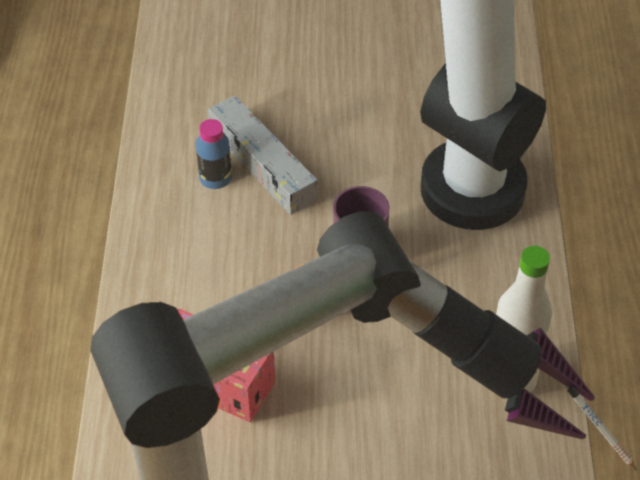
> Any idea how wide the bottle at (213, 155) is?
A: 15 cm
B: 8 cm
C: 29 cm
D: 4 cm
D: 4 cm
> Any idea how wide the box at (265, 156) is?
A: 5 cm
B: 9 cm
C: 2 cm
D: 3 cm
A: 5 cm
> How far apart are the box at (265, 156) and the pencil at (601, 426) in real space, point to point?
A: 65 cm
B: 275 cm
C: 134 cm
A: 65 cm
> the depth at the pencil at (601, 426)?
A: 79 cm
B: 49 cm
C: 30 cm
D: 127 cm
D: 127 cm
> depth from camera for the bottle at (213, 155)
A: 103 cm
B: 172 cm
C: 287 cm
B: 172 cm
